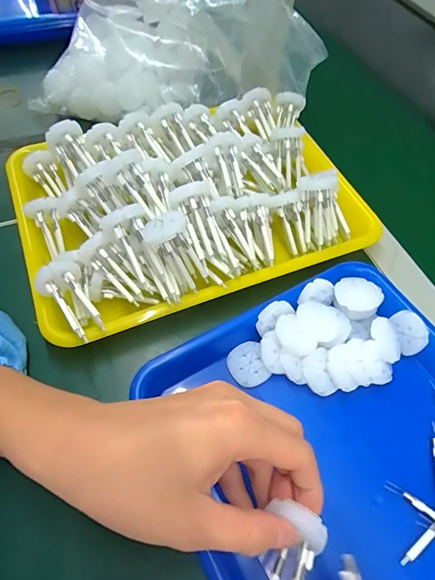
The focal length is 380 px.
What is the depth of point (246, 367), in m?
0.308
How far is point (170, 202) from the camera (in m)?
0.328
